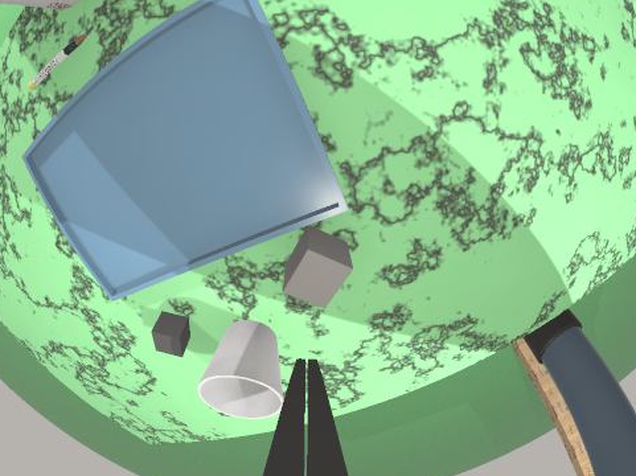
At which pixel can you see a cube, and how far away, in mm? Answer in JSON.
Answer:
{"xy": [171, 333], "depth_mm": 253}

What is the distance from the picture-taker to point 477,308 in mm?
285

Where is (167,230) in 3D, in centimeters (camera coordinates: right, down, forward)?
(-12.8, -0.6, 22.6)

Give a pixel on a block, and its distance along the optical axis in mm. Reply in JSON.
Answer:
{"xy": [316, 267], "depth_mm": 204}

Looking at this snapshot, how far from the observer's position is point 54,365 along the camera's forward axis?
13.81 inches

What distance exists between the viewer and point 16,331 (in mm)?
312

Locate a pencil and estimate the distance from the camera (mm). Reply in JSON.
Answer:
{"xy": [57, 61], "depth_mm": 142}

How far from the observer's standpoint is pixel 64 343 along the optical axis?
0.314 m

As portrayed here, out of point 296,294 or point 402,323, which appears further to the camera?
point 402,323

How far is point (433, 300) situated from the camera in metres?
0.275

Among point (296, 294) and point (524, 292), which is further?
point (524, 292)

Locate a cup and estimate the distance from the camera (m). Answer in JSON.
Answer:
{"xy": [245, 361], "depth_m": 0.224}

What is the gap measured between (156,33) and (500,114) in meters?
0.262

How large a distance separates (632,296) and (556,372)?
2241 mm

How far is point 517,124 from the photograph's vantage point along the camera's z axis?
0.629ft

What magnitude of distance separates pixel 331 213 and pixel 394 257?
0.075 m

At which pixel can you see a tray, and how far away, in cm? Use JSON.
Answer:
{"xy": [184, 150], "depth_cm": 19.5}

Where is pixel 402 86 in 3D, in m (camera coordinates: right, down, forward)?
(0.060, -0.106, 0.182)

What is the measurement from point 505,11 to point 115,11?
30.0cm

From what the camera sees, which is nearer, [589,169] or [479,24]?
[479,24]

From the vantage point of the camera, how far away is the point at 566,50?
0.507ft

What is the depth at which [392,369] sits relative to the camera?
1.076 ft
